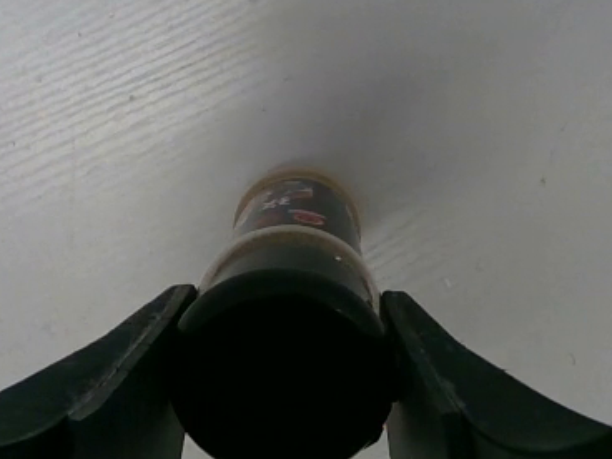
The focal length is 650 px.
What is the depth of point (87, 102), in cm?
19.9
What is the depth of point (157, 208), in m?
0.209
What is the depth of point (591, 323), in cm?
22.9
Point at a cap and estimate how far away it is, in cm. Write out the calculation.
Pixel: (283, 384)
Endpoints: (172, 373), (393, 373)
Size in the image = 393 - 172 = 221 px
Real size ≈ 3.8 cm
Depth = focal length * real size / size in the image = 650 * 3.8 / 221 = 11.2 cm
